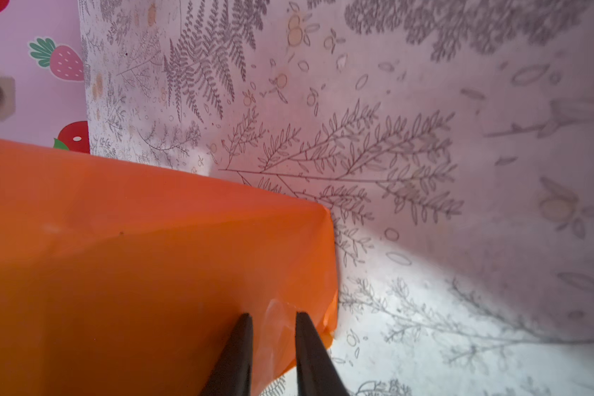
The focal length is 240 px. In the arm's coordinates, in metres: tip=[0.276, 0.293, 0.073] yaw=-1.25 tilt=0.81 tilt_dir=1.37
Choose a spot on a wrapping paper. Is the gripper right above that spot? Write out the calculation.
Wrapping paper: at (417, 106)
Where the gripper would land: (345, 278)
Offset right in the picture ≈ 0.034 m
Offset up in the picture ≈ 0.086 m
Picture right, in the arm's axes = (cos(yaw), sin(yaw)) = (cos(-1.25), sin(-1.25)) = (0.315, -0.949)
Picture up, in the arm's axes = (-sin(yaw), cos(yaw)) = (0.949, 0.315)
Move = offset right × picture right + offset up × picture up = 0.034 × (0.315, -0.949) + 0.086 × (0.949, 0.315) = (0.092, -0.005) m
New position = tip + move = (0.276, 0.293) + (0.092, -0.005) = (0.368, 0.288) m
Distance to move = √(0.092² + (-0.005)²) = 0.092 m
Lined up (within 0.02 m)? 0.092 ≥ 0.02, so no
